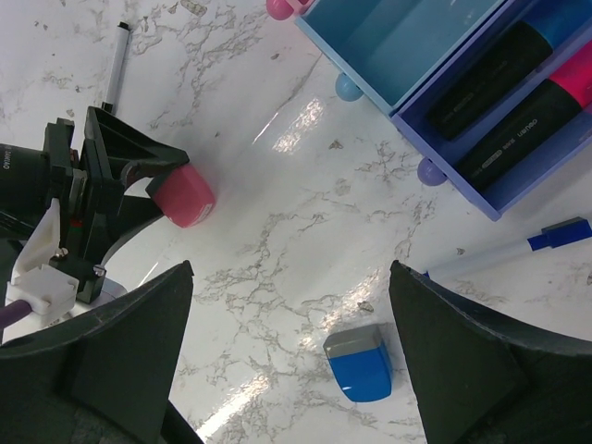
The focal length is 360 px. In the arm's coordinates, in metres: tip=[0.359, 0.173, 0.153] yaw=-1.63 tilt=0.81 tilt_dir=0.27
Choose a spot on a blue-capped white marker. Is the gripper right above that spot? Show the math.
Blue-capped white marker: at (513, 250)
Going straight down, the gripper lands at: (347, 230)
Offset right in the image ≈ 0.115 m
Offset up in the image ≈ -0.008 m
Image right, in the arm's axes = (cos(yaw), sin(yaw)) = (cos(-1.63), sin(-1.63)) = (-0.059, -0.998)
Image up, in the arm's axes = (-sin(yaw), cos(yaw)) = (0.998, -0.059)
Move = offset right × image right + offset up × image up = 0.115 × (-0.059, -0.998) + (-0.008) × (0.998, -0.059) = (-0.015, -0.114) m
Target = tip + move = (0.359, 0.173) + (-0.015, -0.114) = (0.344, 0.059) m
Length of the move = √((-0.015)² + (-0.114)²) = 0.115 m
Lined up (within 0.02 m)? 0.115 ≥ 0.02, so no
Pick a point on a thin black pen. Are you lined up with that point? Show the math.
Thin black pen: at (115, 65)
Going straight down, the gripper lands at: (347, 230)
Offset right in the image ≈ -0.211 m
Offset up in the image ≈ 0.144 m
Image right, in the arm's axes = (cos(yaw), sin(yaw)) = (cos(-1.63), sin(-1.63)) = (-0.059, -0.998)
Image up, in the arm's axes = (-sin(yaw), cos(yaw)) = (0.998, -0.059)
Move = offset right × image right + offset up × image up = -0.211 × (-0.059, -0.998) + 0.144 × (0.998, -0.059) = (0.156, 0.202) m
Target = tip + move = (0.359, 0.173) + (0.156, 0.202) = (0.515, 0.375) m
Length of the move = √(0.156² + 0.202²) = 0.255 m
Lined up (within 0.02 m)? 0.255 ≥ 0.02, so no
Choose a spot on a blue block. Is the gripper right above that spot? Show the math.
Blue block: at (361, 363)
Going straight down, the gripper lands at: (347, 230)
Offset right in the image ≈ 0.015 m
Offset up in the image ≈ -0.098 m
Image right, in the arm's axes = (cos(yaw), sin(yaw)) = (cos(-1.63), sin(-1.63)) = (-0.059, -0.998)
Image up, in the arm's axes = (-sin(yaw), cos(yaw)) = (0.998, -0.059)
Move = offset right × image right + offset up × image up = 0.015 × (-0.059, -0.998) + (-0.098) × (0.998, -0.059) = (-0.099, -0.009) m
Target = tip + move = (0.359, 0.173) + (-0.099, -0.009) = (0.260, 0.164) m
Length of the move = √((-0.099)² + (-0.009)²) = 0.099 m
Lined up (within 0.02 m)? 0.099 ≥ 0.02, so no
